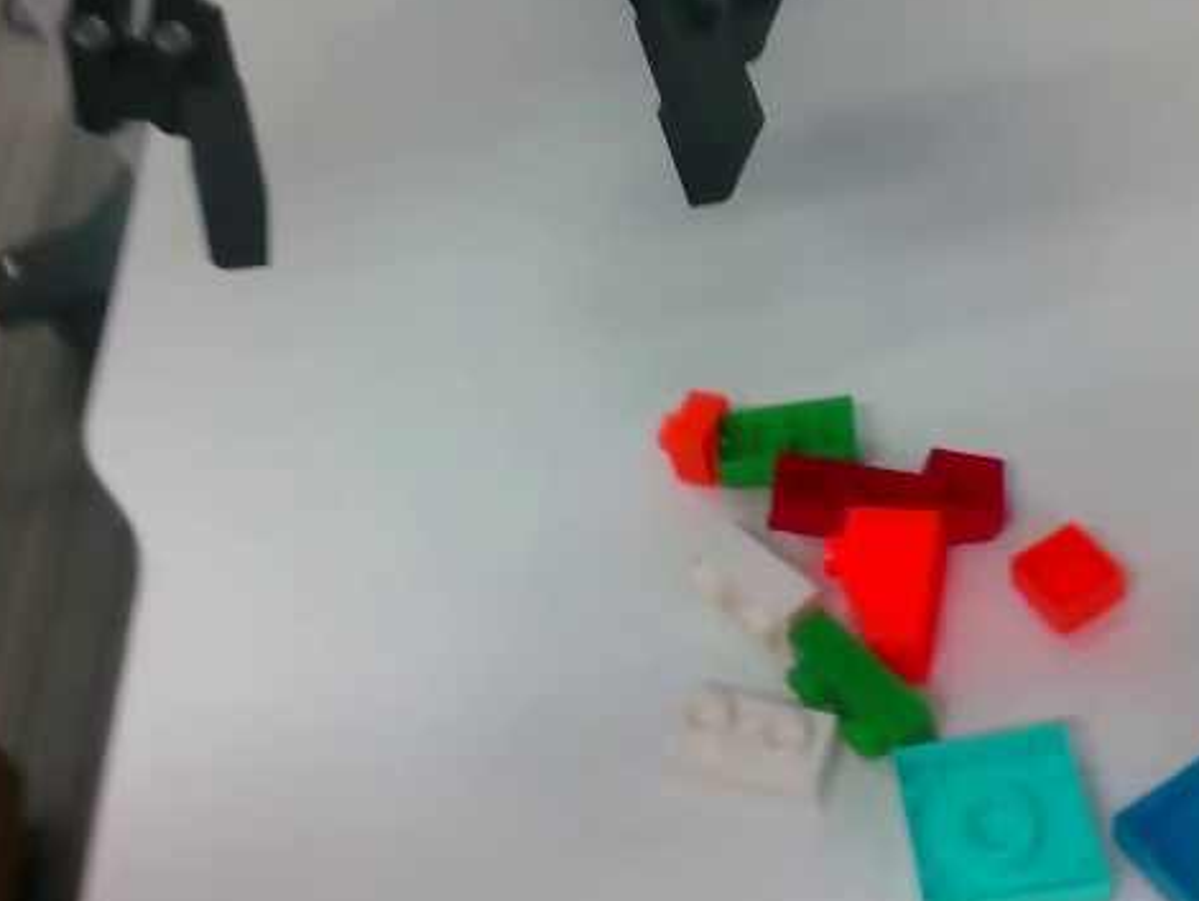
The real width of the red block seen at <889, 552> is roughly 0.7 in.
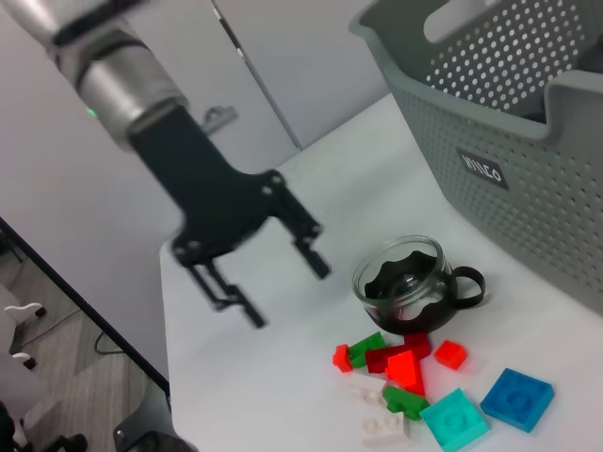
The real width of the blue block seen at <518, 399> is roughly 1.3 in.
